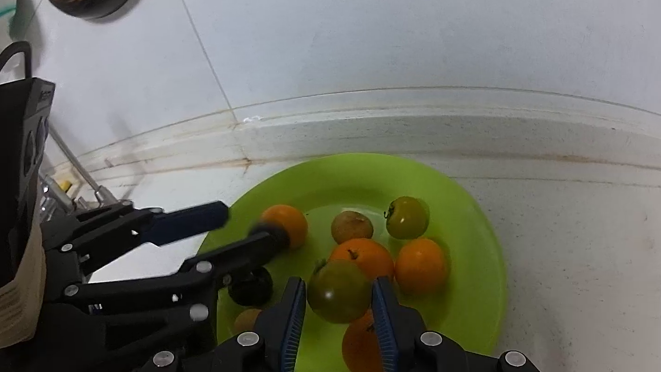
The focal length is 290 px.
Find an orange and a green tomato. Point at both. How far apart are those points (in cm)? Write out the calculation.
Orange: pixel (421, 268), depth: about 15.0 cm
Green tomato: pixel (408, 220), depth: about 17.8 cm
Offset across the image: about 2.5 cm
Depth offset = 17.8 - 15.0 = 2.8 cm
Distance = sqrt(offset across the image^2 + depth offset^2) = sqrt(2.5^2 + 2.8^2) = 3.8 cm
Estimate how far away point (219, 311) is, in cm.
17.6
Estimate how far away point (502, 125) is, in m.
0.209
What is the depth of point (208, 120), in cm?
29.1
